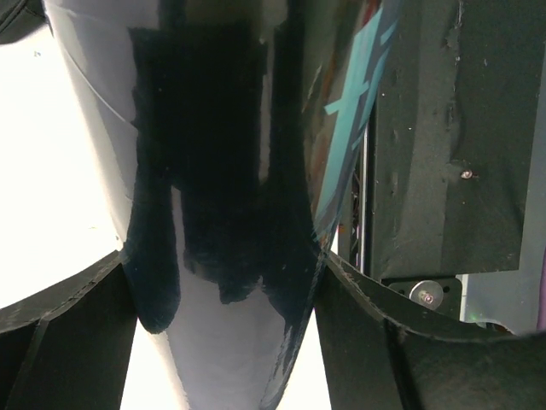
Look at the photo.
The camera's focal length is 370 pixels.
I need to know: is point (309, 263) nearer the camera than point (407, 223) is?
yep

Estimate how far from the lens point (151, 86) is. Roughly is fine. Write numbers in words.
six centimetres

is point (215, 166) behind point (235, 345) depth-wise
nope

How far does the camera sit from point (403, 49)? Roughly is fine. Write numbers in words.
twenty-nine centimetres

Tell me how far it is between point (407, 223) and point (397, 339). Roughly is fine. Write numbers in words.
twenty-seven centimetres

Tell me the distance from the camera to point (397, 339). Roughly is fine. Write numbers in words.
seven centimetres

